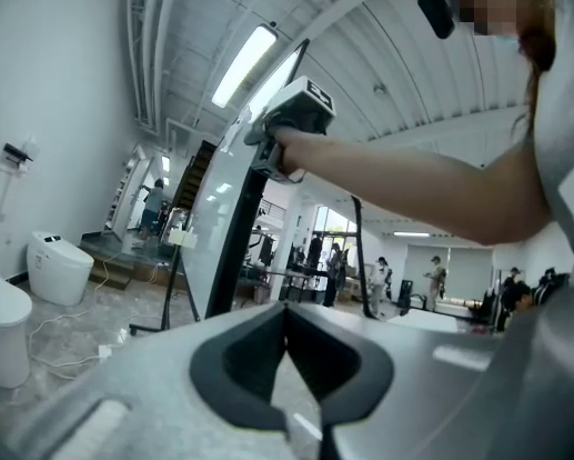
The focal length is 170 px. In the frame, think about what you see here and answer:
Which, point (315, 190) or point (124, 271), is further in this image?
point (315, 190)

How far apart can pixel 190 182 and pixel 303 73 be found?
313.1cm

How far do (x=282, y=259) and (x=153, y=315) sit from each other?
2.38 m

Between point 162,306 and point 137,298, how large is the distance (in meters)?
0.32

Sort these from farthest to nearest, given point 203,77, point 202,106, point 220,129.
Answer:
1. point 220,129
2. point 202,106
3. point 203,77

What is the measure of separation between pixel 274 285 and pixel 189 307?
168.3 centimetres

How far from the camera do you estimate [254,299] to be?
2.81m

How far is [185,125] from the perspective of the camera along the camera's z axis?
6.913 ft

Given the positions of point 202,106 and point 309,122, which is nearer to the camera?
point 309,122

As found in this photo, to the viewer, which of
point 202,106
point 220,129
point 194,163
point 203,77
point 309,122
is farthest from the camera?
point 194,163

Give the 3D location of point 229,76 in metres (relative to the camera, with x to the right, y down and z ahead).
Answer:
(-0.523, -1.438, 1.162)

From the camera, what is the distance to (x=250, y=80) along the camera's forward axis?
1.45 metres

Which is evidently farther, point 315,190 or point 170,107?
point 315,190

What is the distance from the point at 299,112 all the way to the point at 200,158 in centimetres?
342.5

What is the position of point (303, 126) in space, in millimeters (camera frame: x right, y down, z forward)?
(29, -170, 246)

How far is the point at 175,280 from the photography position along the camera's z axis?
210.5 cm

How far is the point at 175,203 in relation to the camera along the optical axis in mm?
3319

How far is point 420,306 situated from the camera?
4498mm

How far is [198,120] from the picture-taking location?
7.330ft

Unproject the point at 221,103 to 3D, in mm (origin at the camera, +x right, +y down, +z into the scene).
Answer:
(-722, -1416, 1516)

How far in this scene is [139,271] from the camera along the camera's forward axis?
183.4 centimetres

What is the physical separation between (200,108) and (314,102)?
261.6 cm

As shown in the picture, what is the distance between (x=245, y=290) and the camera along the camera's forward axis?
2.79m
